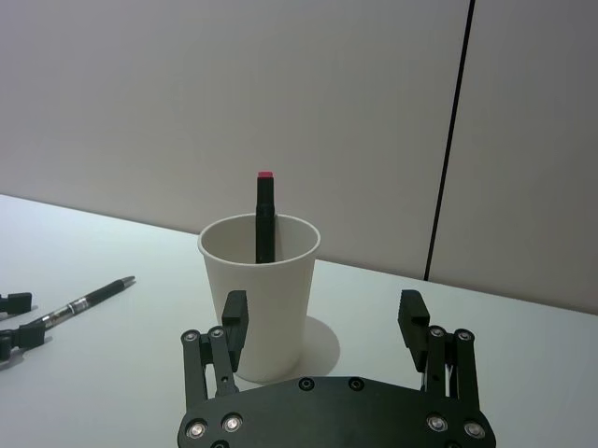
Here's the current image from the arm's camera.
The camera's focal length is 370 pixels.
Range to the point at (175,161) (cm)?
50.1 cm

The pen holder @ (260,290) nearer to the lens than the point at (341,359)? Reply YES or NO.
YES

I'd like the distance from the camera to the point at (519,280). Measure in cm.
39.3 cm

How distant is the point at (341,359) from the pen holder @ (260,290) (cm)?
11.8 cm

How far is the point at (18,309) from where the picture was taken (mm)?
354 mm

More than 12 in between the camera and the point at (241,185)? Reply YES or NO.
YES

